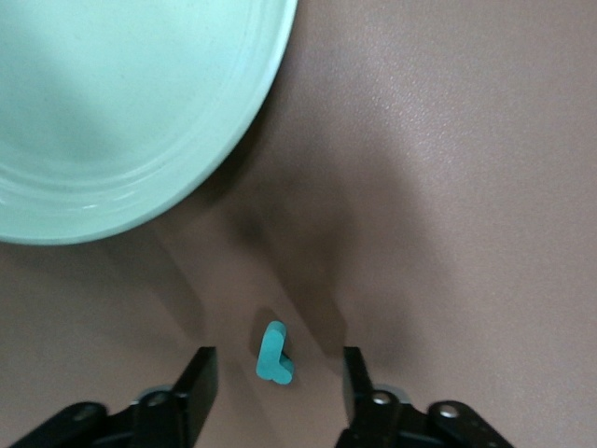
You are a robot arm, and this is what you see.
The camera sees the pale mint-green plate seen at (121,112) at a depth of 5.6 in.
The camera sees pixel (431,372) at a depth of 6.3 in.
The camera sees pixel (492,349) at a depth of 6.1 in.
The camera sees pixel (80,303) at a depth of 6.7 in.
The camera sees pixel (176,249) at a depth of 6.2 in.
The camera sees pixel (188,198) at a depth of 6.0 in.
